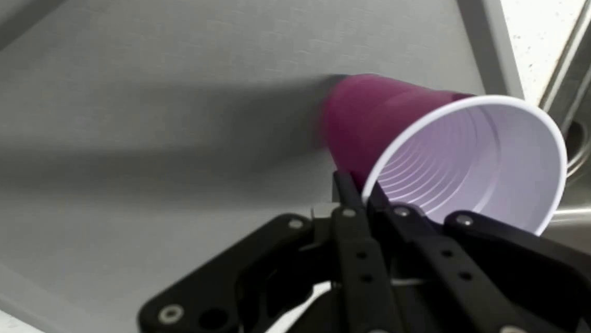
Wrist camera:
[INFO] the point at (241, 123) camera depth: 27.8 cm
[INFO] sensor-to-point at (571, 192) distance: 40.3 cm
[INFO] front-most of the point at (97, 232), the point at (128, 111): the point at (128, 111)
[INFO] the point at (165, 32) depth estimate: 23.2 cm
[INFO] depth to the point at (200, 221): 31.5 cm
